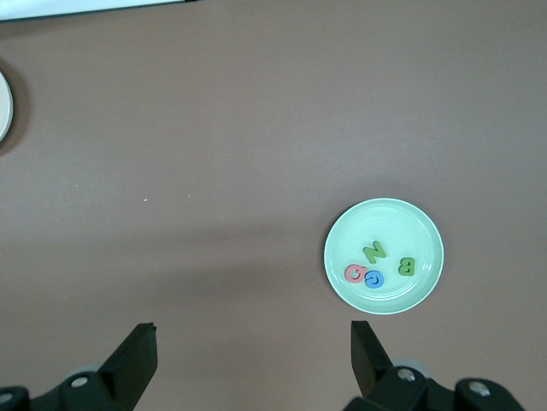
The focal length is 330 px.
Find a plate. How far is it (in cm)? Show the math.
Pixel: (385, 250)
Edge pixels: (324, 256), (443, 256)
Size in the image = 443 - 324 = 119 px
Physical size ≈ 19.7 cm
Distance = focal length × physical size / size in the image = 330 × 19.7 / 119 = 54.6 cm
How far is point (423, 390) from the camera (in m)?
0.10
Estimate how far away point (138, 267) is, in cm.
60.9
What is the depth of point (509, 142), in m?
0.55
